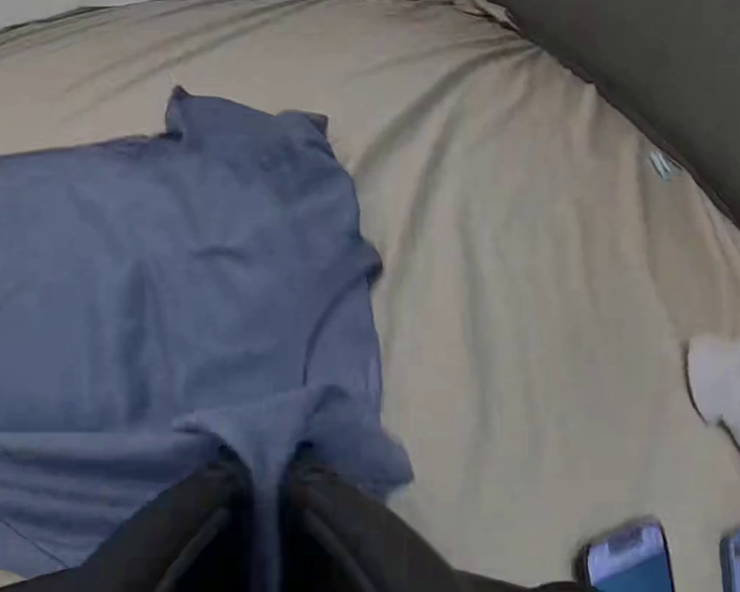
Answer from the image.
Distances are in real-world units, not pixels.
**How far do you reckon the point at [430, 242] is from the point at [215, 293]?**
Best guess: 7.0 inches.

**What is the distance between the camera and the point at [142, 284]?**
Roughly 10.7 inches from the viewpoint.

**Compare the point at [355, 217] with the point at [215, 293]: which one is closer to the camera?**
It's the point at [215, 293].

